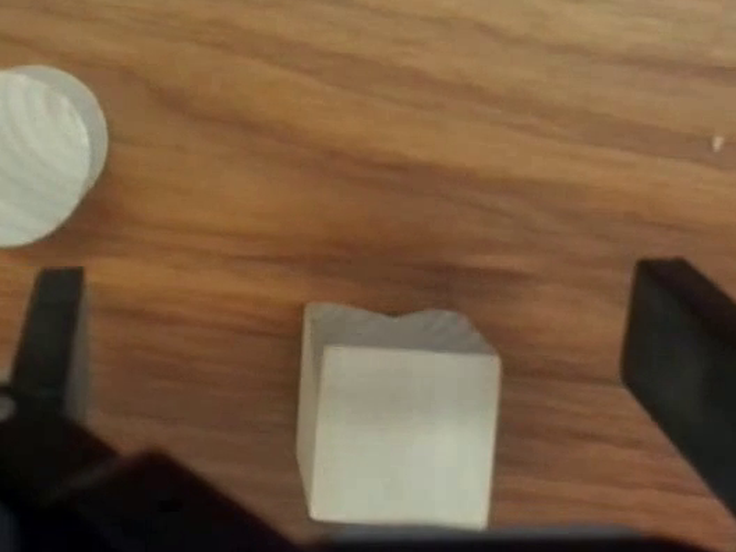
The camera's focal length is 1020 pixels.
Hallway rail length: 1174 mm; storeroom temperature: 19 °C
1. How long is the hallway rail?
1174 mm
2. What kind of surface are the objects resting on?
They are resting on a brown surface with a wood-grain look.
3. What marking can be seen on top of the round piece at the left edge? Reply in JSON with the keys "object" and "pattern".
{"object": "round piece", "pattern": "curved grain lines"}
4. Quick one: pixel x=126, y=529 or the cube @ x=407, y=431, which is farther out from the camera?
the cube @ x=407, y=431
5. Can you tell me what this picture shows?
Two dark gripper fingers reach in around a pale block with a notched side, with a pale round piece at the left, all above a brown wood-grain surface.
